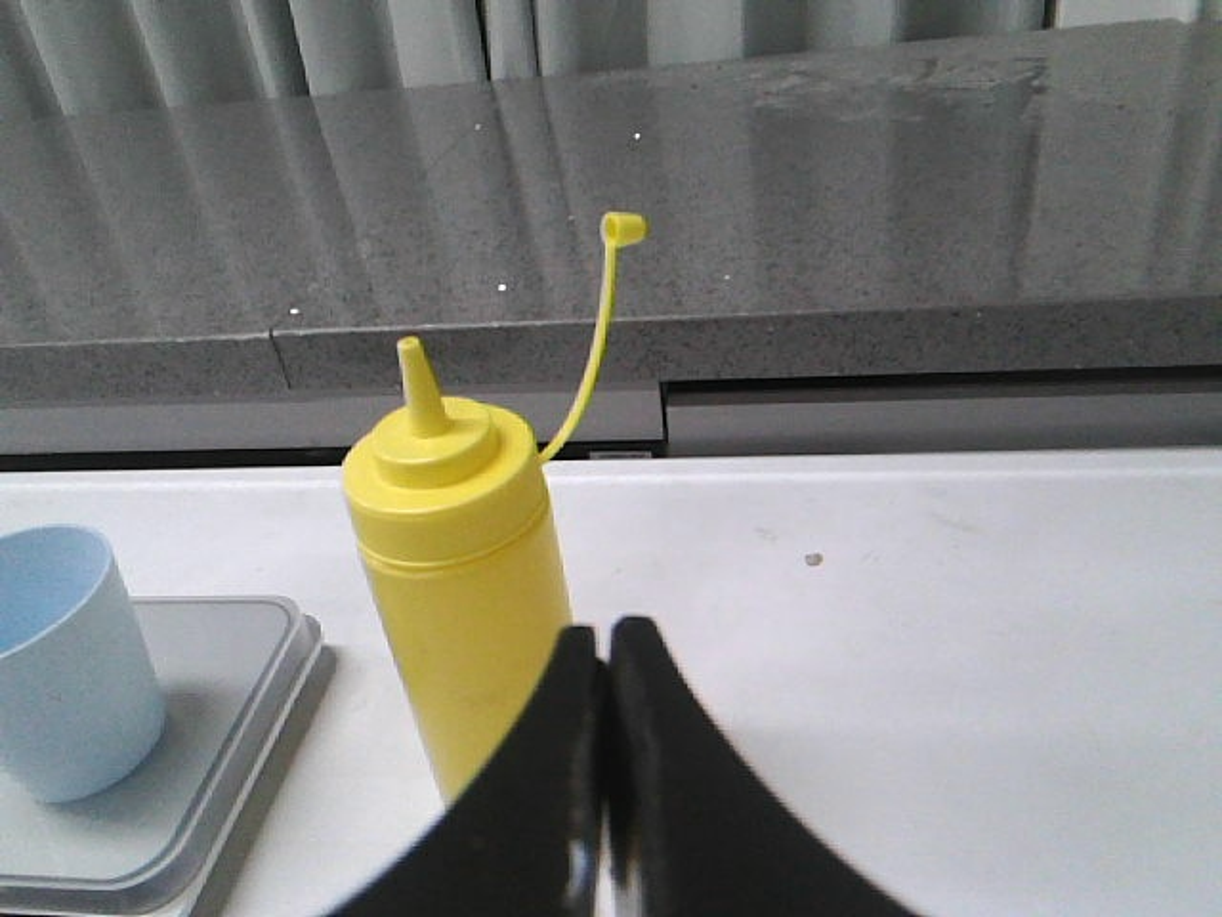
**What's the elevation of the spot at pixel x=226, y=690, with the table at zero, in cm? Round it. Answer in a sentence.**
Its height is 4 cm.

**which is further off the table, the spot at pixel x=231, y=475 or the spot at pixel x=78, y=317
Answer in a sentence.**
The spot at pixel x=78, y=317 is higher.

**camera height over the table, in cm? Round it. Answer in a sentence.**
It's 32 cm up.

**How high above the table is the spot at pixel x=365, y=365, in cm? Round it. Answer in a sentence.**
It's 7 cm up.

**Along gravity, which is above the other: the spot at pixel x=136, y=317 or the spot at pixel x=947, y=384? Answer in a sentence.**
It's the spot at pixel x=136, y=317.

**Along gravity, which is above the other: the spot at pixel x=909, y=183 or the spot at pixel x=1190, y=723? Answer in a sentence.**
It's the spot at pixel x=909, y=183.

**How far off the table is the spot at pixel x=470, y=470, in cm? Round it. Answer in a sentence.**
It's 16 cm up.

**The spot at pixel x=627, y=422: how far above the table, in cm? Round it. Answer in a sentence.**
It's 2 cm up.

